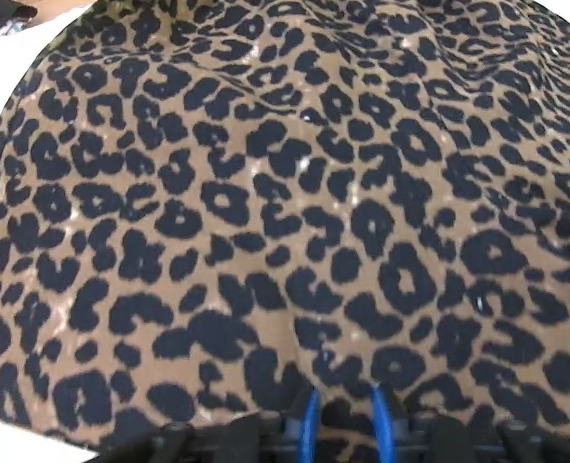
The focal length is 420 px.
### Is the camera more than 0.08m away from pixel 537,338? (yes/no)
Yes

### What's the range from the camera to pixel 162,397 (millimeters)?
Approximately 147mm

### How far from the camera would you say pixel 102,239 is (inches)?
Approximately 7.5in

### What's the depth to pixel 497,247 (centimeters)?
Approximately 17.4cm

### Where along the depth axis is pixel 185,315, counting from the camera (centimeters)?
Approximately 16.7cm

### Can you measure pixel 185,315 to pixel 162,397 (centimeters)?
Approximately 3.5cm

